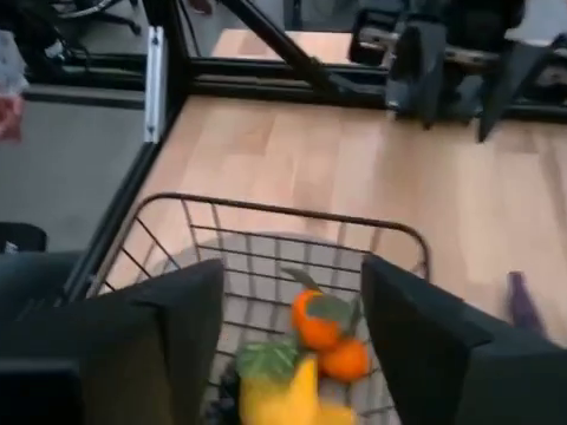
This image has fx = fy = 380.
distance camera to the basket @ (291, 272) = 39.2 cm
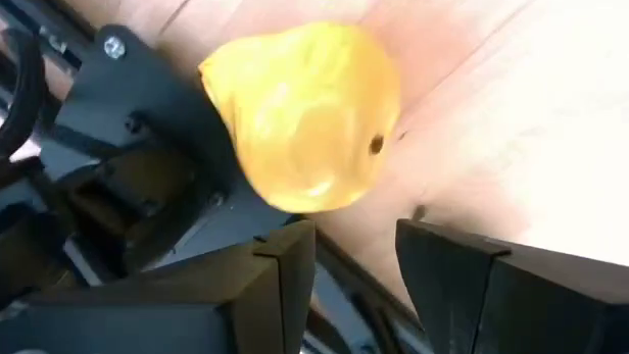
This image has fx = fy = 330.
distance camera to the point at (92, 71) = 15.3 cm
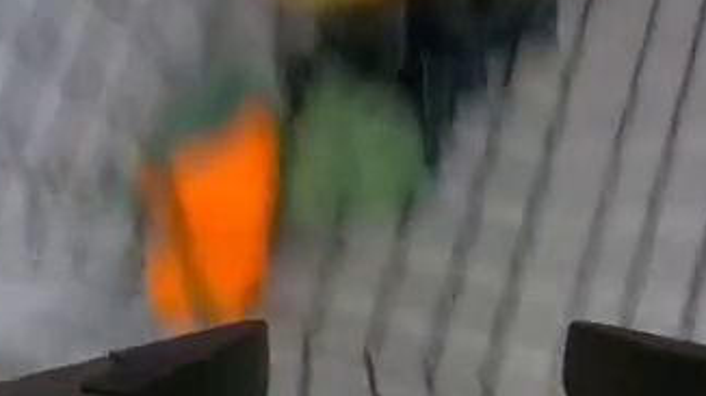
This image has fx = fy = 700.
distance camera to the orange fruit @ (224, 215) = 24.9 cm
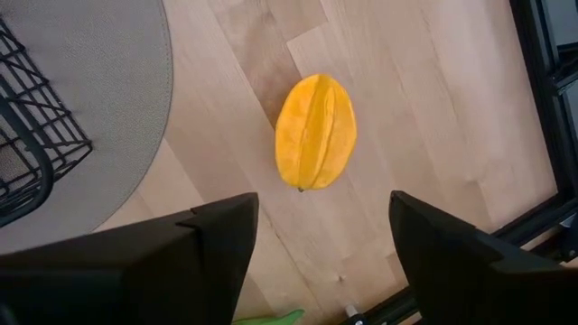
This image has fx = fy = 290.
distance camera to the point at (51, 142) = 24.7 cm
